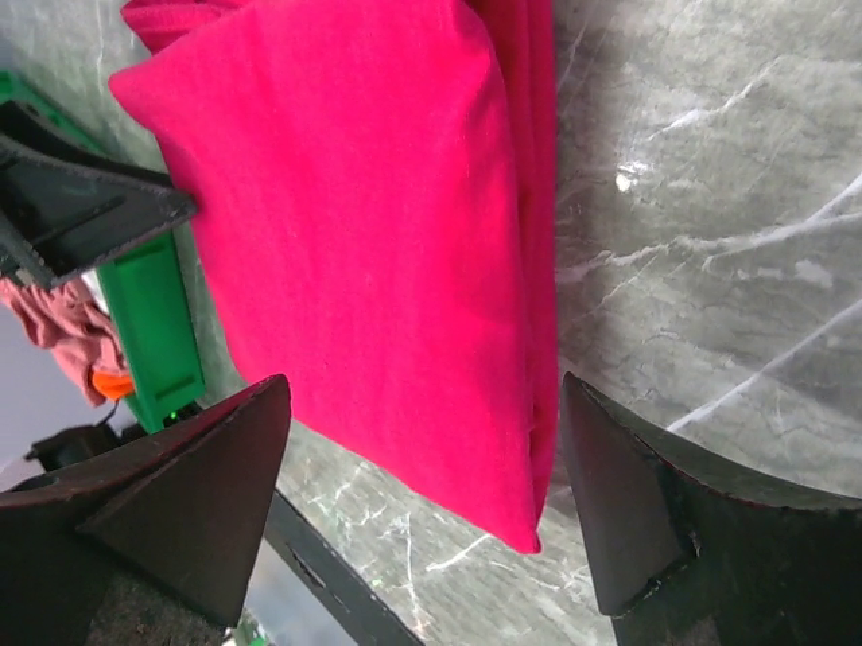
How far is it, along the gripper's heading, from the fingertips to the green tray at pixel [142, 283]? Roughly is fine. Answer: 201 mm
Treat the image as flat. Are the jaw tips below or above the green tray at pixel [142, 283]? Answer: below
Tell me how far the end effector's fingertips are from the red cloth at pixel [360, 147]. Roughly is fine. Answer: 89 mm
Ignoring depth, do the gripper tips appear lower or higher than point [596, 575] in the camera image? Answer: higher
